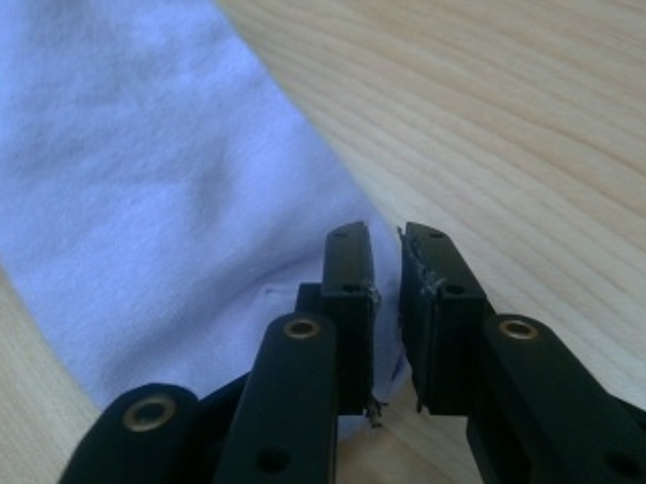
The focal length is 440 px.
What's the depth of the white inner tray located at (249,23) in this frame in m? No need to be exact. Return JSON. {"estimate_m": null}
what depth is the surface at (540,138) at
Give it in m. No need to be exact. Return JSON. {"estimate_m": 0.15}
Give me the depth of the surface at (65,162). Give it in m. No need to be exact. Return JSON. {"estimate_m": 0.13}
